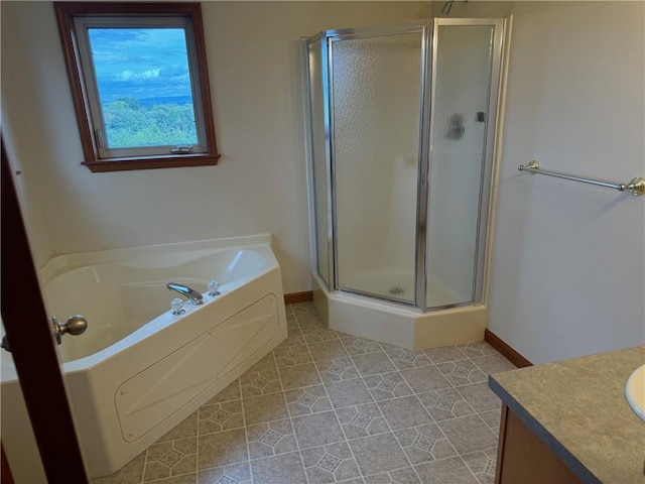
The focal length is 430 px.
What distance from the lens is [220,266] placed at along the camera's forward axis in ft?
9.55

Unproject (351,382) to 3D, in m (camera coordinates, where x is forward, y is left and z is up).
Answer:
(2.29, -0.15, -0.74)

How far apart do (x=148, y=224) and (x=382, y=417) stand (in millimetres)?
1881

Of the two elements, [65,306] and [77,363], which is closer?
[77,363]

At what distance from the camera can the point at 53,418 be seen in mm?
733

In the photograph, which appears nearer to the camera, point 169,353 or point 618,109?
point 618,109

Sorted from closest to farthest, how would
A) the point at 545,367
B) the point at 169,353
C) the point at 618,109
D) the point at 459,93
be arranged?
the point at 545,367 → the point at 618,109 → the point at 169,353 → the point at 459,93

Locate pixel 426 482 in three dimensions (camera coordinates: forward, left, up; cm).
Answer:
(168, -40, -93)

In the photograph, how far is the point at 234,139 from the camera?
280 cm

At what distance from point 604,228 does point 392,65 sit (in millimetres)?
1486

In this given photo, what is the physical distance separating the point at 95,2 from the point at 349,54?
143 cm

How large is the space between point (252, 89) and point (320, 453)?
211cm

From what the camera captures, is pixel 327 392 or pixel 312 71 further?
pixel 312 71

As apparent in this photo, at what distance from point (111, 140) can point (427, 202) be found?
6.43ft

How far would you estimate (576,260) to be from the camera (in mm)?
1896

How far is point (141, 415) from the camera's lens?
188 cm

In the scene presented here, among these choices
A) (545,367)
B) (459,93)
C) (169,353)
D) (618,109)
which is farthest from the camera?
(459,93)

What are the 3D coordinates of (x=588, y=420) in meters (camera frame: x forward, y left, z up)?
(0.85, -0.52, -0.35)

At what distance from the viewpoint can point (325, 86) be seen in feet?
8.23

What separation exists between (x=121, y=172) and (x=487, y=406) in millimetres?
2447

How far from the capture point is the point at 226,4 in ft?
8.39

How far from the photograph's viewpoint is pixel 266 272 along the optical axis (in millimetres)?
2529

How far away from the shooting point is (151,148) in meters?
2.74
